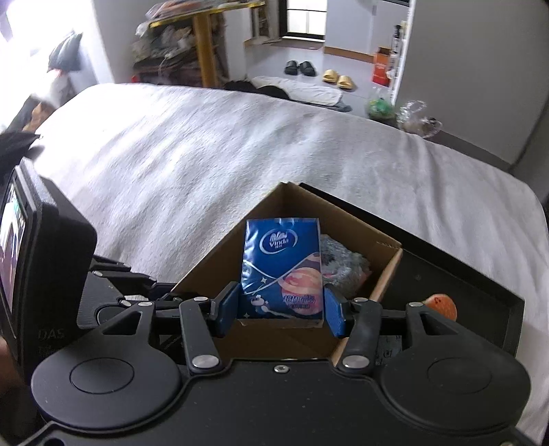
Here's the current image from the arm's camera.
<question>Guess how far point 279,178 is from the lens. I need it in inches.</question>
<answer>15.9 inches.</answer>
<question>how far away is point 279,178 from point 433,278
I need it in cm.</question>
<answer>27.5 centimeters.</answer>
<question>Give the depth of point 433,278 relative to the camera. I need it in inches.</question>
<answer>11.2 inches.</answer>
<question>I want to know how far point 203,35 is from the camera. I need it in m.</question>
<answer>0.811 meters.</answer>
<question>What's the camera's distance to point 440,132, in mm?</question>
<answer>1134 millimeters.</answer>
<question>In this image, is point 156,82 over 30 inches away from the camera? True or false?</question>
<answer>True.</answer>
